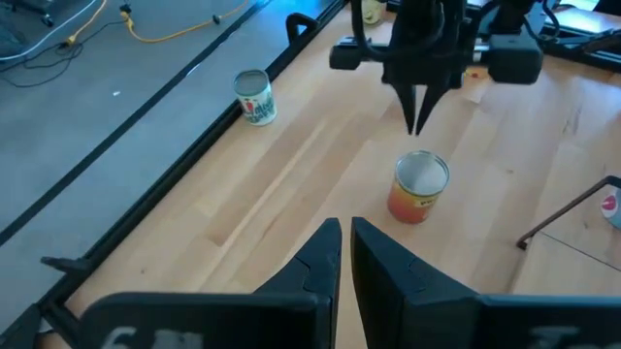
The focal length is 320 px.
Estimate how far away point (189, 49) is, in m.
2.146
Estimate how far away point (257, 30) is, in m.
2.186
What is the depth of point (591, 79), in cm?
59.0
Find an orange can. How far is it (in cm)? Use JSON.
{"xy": [421, 171], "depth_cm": 41.0}
